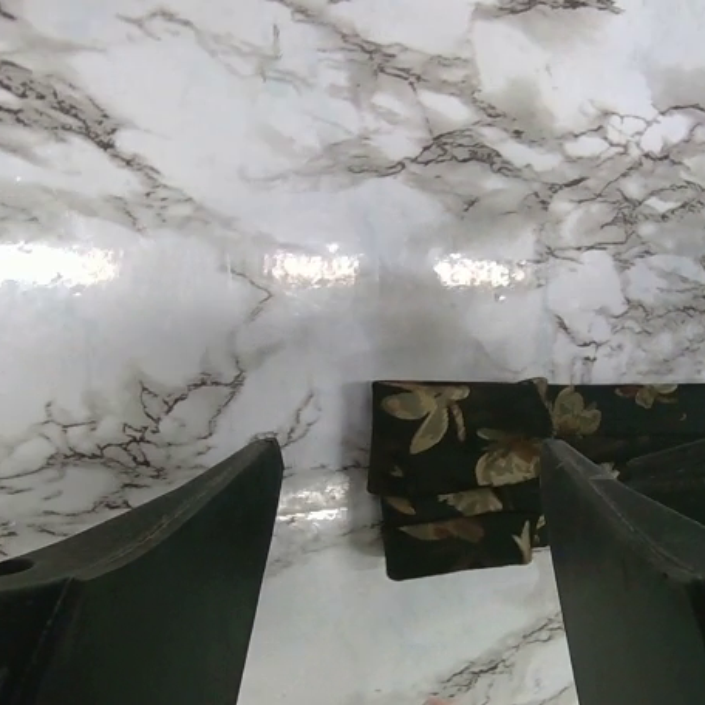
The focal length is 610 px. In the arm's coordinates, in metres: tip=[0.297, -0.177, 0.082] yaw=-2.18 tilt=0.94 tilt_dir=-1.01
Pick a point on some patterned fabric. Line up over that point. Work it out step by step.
Patterned fabric: at (453, 449)
Spot straight below the gripper: (323, 427)
Gap right in the picture ≈ 0.033 m
Gap up in the picture ≈ -0.006 m
Picture right, in the arm's axes = (cos(yaw), sin(yaw)) = (cos(-2.18), sin(-2.18)) = (-0.572, -0.820)
Picture up, in the arm's axes = (-sin(yaw), cos(yaw)) = (0.820, -0.572)
Move = gap right * picture right + gap up * picture up = 0.033 * (-0.572, -0.820) + (-0.006) * (0.820, -0.572) = (-0.024, -0.024) m
Target = tip + move = (0.297, -0.177) + (-0.024, -0.024) = (0.273, -0.201) m
Length of the move = sqrt((-0.024)^2 + (-0.024)^2) = 0.034 m
Already lined up (within 0.02 m)? 0.034 >= 0.02, so no
